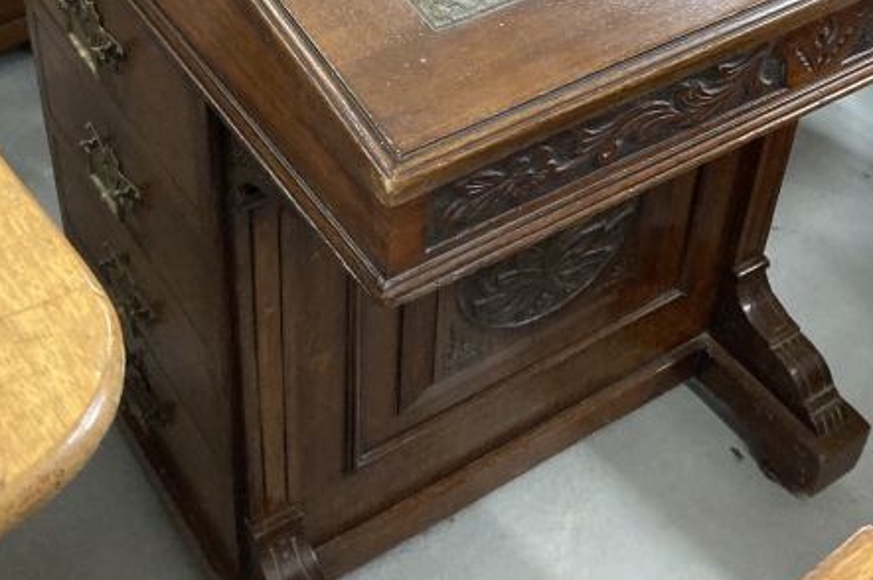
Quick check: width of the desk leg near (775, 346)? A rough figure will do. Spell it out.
Eight centimetres

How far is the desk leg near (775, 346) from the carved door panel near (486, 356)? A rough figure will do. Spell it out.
Twenty-eight centimetres

